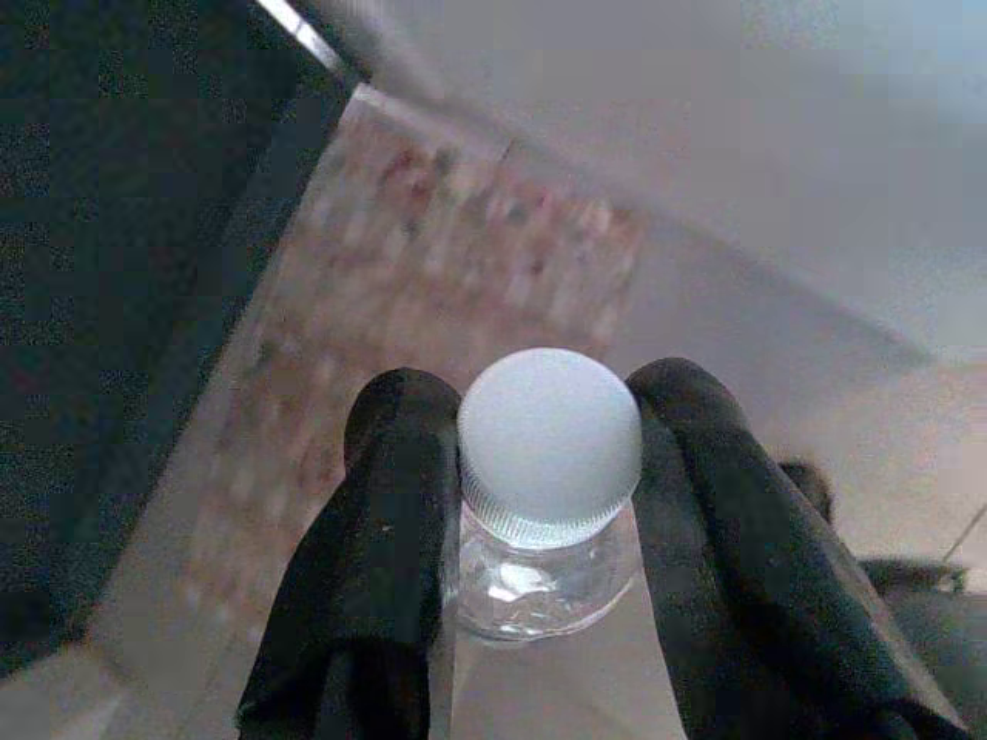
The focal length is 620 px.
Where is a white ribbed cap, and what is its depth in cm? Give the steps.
Pixel: (549, 423)
Endpoints: (549, 349), (549, 546)
Span in the image = 546 - 349 = 197 px
Physical span ≈ 3.0 cm
Depth = focal length × physical span / span in the image = 620 × 3.0 / 197 = 9.4 cm
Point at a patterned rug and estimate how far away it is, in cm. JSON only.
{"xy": [426, 258], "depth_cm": 72.5}
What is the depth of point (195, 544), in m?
0.81
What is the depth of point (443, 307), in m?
0.72
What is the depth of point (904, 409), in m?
0.61
